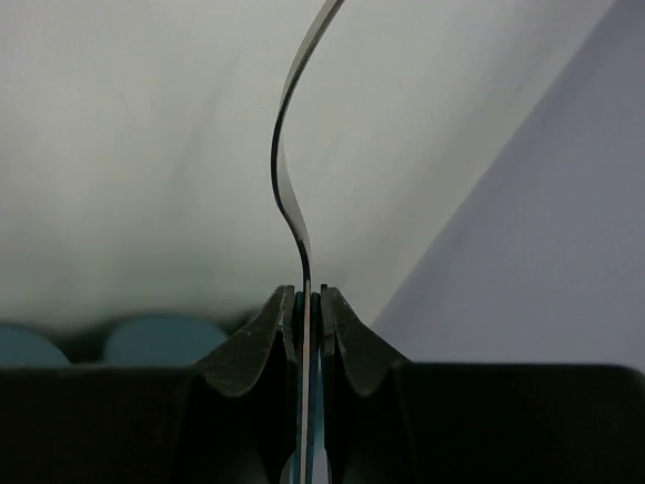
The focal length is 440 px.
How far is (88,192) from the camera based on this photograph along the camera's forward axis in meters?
0.247

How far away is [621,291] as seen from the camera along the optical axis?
44.9 cm

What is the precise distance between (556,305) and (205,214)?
0.389 meters

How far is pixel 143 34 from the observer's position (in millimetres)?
216

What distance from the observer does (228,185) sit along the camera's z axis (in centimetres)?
30.5

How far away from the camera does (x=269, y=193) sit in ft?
1.092

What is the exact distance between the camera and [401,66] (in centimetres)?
33.5

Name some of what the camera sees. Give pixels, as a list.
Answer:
- thin dark utensil (275,161)

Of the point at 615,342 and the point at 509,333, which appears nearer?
the point at 615,342

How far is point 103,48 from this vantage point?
209 mm

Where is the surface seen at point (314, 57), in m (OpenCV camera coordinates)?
(-0.005, -0.121, 0.284)

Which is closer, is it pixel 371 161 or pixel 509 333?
pixel 371 161

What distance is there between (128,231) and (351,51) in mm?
193

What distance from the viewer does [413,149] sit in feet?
1.341

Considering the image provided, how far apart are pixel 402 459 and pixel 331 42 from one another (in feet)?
0.948

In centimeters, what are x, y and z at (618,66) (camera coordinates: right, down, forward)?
(32.2, -19.1, 47.8)

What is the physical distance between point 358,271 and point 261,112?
0.239 meters

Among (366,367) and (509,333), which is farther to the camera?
(509,333)
